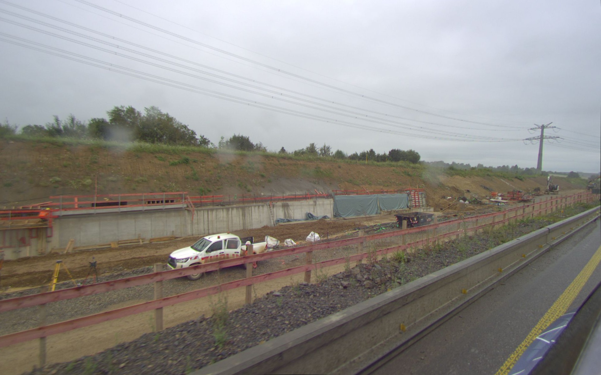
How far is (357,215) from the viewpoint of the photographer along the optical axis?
43971mm

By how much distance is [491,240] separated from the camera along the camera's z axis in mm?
8042

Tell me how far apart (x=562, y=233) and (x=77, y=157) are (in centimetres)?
3661

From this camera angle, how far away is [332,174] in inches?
1959

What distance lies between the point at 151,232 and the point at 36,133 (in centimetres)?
1870

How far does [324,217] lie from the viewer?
39839 mm

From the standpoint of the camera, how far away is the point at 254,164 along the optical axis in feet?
140

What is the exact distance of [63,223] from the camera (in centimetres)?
2365

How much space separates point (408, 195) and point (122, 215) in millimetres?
44349

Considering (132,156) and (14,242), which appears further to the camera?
(132,156)

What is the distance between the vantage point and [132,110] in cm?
4895

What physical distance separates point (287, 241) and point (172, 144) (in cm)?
2427

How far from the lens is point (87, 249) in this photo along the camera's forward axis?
2319 centimetres

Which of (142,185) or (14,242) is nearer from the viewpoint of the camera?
(14,242)

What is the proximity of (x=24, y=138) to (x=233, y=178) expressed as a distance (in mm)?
20385

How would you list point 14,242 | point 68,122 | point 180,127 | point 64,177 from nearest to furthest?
1. point 14,242
2. point 64,177
3. point 68,122
4. point 180,127

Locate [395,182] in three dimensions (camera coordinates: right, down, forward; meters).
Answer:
(18.66, -0.25, 58.80)

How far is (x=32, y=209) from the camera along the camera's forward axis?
2189cm

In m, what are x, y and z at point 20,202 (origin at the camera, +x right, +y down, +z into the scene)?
(-21.41, 1.41, 24.11)

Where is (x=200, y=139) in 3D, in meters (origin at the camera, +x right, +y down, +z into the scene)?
(-17.38, -7.73, 56.46)

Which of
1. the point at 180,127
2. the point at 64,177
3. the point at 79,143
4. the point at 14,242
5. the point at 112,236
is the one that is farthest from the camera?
the point at 180,127

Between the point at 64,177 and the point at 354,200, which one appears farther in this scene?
the point at 354,200

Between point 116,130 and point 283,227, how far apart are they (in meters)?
36.3
